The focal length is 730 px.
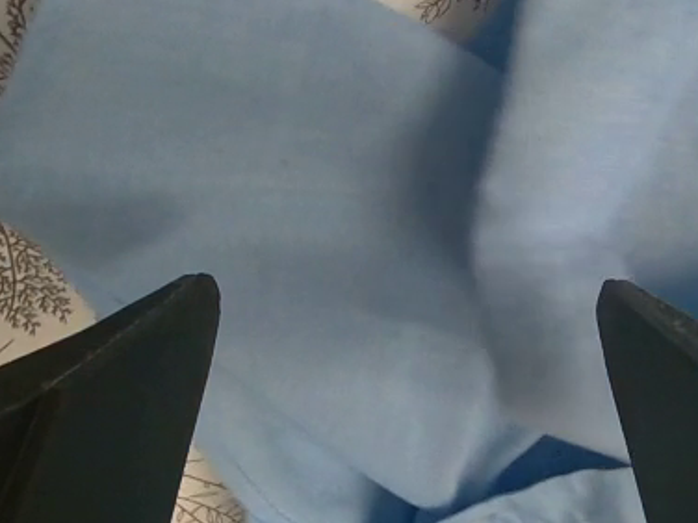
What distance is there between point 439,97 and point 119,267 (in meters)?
0.087

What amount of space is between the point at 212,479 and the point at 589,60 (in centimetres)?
17.0

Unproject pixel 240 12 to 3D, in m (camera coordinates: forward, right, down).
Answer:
(0.157, -0.023, -0.054)

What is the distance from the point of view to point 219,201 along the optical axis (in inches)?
6.99

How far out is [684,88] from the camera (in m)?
0.183

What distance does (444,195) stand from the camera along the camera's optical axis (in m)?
0.188

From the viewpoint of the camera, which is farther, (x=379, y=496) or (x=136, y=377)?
(x=379, y=496)

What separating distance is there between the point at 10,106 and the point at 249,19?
0.174ft

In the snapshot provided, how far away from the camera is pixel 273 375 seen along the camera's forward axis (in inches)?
7.97

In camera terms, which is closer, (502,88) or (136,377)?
(136,377)

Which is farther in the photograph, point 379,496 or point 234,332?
point 379,496

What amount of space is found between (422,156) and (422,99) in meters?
0.015

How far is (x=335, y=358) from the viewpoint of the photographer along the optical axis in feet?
0.667

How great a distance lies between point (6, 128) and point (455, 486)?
16.0 cm

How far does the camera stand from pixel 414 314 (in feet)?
0.662

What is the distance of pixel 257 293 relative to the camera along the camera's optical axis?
0.629 feet

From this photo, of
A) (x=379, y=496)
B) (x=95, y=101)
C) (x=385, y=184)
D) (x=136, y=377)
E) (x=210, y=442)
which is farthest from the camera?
(x=379, y=496)

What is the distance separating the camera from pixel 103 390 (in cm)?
10.2

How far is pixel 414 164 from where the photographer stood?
0.602 feet

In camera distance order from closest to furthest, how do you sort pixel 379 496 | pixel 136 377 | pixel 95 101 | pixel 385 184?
1. pixel 136 377
2. pixel 95 101
3. pixel 385 184
4. pixel 379 496

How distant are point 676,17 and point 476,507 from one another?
0.157 metres

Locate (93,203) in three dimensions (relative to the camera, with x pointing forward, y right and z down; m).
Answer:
(0.169, -0.057, -0.013)

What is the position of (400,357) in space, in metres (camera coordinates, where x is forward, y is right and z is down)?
(0.206, 0.015, 0.027)
